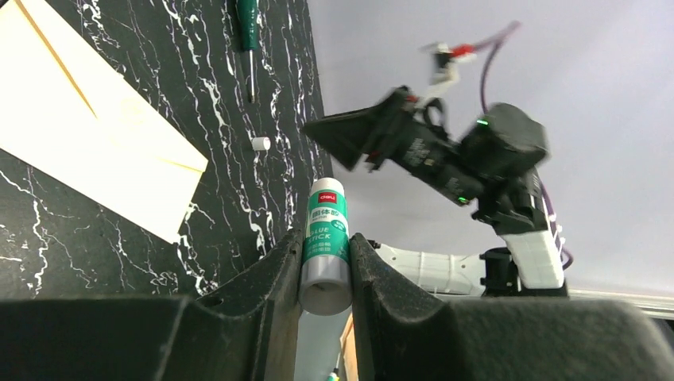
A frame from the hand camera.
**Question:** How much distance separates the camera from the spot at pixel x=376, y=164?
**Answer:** 39 cm.

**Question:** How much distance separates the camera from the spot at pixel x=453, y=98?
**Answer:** 75 cm.

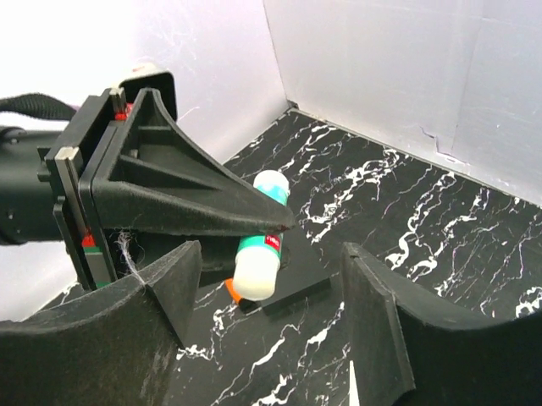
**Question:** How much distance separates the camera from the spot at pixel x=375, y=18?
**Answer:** 57 cm.

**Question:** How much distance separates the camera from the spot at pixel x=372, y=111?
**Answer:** 69 cm.

